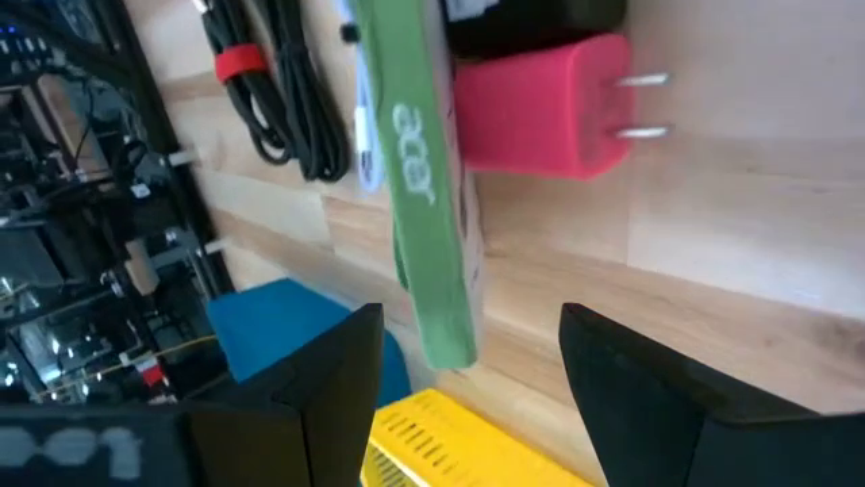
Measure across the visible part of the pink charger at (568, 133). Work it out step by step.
Physical size: about 3.2 cm
Edges: (550, 51), (579, 179)
Size in pixels = sqrt((579 - 550)^2 + (179 - 51)^2) = 131 px
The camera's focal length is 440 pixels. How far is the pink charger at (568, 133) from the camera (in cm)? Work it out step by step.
Depth = focal length * physical size / size in pixels = 440 * 3.2 / 131 = 10.7 cm
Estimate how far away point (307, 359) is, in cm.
7.5
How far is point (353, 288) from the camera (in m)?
0.311
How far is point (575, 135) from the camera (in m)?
0.107
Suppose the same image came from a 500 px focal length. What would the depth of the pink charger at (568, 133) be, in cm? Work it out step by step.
Depth = focal length * physical size / size in pixels = 500 * 3.2 / 131 = 12.2 cm
